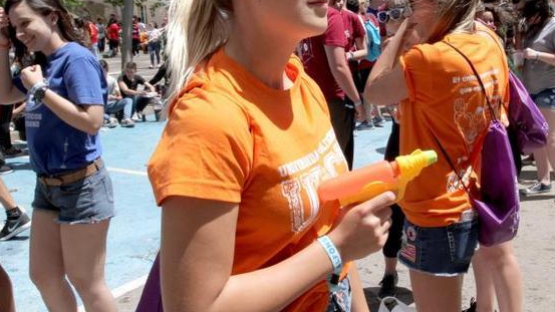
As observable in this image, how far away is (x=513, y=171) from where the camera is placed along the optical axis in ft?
8.64

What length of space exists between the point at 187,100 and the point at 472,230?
1658 millimetres

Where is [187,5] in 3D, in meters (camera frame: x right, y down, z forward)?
(-0.23, -0.39, 1.66)

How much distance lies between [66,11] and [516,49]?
4.57 metres

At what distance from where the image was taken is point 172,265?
1299mm

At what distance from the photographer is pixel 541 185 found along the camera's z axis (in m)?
6.23

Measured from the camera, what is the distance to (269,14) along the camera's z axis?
148 cm

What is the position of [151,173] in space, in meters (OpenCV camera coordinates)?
(-0.25, 0.03, 1.31)

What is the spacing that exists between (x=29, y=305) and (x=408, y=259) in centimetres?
276

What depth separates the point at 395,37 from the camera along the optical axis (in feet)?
9.67

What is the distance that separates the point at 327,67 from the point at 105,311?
2.29m

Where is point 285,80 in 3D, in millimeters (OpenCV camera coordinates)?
(22, -198, 1683)

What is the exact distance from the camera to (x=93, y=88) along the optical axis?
3117 mm

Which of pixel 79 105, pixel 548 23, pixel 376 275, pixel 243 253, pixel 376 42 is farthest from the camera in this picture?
pixel 376 42

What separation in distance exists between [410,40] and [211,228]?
1890mm

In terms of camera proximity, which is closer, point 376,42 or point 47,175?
point 47,175

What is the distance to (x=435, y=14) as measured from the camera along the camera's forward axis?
2.68 m

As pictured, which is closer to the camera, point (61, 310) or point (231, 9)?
point (231, 9)

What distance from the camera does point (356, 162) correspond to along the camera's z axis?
762 cm

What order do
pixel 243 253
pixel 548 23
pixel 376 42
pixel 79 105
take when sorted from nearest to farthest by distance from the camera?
pixel 243 253, pixel 79 105, pixel 548 23, pixel 376 42

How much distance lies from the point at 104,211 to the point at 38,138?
0.46 meters

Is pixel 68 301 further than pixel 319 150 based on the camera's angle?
Yes

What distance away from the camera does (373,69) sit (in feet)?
9.82
